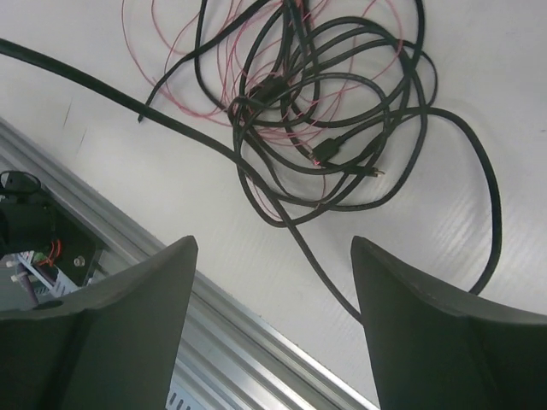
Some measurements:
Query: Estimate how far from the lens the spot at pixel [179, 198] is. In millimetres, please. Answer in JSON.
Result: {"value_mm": 366}
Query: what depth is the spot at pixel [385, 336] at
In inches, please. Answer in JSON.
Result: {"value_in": 4.1}
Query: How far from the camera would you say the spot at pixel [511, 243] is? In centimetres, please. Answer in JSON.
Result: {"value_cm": 24.8}
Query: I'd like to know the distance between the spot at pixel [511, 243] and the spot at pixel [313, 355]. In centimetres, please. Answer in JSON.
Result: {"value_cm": 19.2}
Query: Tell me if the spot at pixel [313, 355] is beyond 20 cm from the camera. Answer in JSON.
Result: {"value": true}
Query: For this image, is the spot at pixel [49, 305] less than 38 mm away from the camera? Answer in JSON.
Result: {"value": false}
